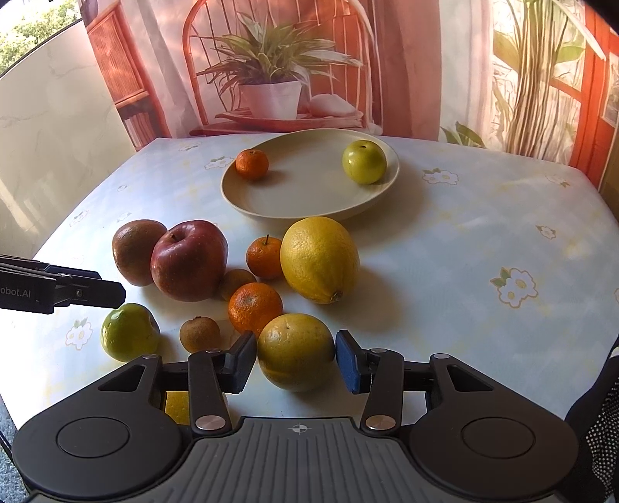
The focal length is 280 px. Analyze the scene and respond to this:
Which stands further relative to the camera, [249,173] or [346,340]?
[249,173]

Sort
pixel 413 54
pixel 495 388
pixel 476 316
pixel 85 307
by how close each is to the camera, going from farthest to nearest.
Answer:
pixel 413 54
pixel 85 307
pixel 476 316
pixel 495 388

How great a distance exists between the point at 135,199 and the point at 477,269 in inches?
17.69

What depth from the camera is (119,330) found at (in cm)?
17.8

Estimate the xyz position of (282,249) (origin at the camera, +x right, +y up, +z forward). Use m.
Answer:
(-0.009, 0.016, 0.201)

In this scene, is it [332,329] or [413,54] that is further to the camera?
[413,54]

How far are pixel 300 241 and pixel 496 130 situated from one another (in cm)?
48.0

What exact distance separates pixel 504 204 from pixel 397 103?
11.95 inches

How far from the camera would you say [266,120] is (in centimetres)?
55.5

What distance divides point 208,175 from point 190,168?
0.060 metres

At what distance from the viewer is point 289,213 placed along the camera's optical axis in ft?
0.927

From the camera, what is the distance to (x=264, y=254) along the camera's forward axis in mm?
221

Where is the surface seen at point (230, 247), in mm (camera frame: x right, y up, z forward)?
(-62, 25, 272)

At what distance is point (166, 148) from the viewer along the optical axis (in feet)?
1.686

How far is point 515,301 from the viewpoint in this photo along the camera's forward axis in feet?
0.579

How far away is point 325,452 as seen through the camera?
5.0cm

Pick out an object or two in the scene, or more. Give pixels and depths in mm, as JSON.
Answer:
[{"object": "large lemon", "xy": [320, 259], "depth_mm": 177}, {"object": "yellow-green citrus", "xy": [295, 351], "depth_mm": 128}, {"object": "green fruit", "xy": [129, 331], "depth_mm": 180}, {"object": "green apple", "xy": [363, 161], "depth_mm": 268}, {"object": "beige plate", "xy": [270, 204], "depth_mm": 298}, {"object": "pale flowered cloth", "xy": [483, 247], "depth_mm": 216}]

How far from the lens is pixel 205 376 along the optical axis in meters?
0.079
